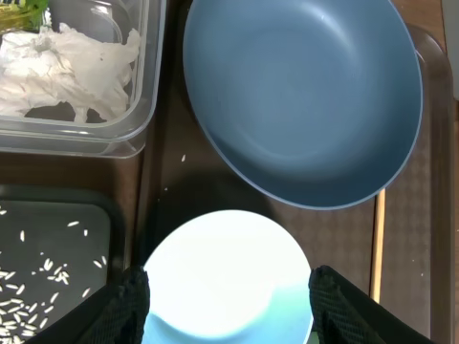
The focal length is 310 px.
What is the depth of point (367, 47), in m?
0.273
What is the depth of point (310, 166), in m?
0.268
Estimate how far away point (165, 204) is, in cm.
22.9
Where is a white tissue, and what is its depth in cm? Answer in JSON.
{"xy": [60, 67], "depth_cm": 17.6}
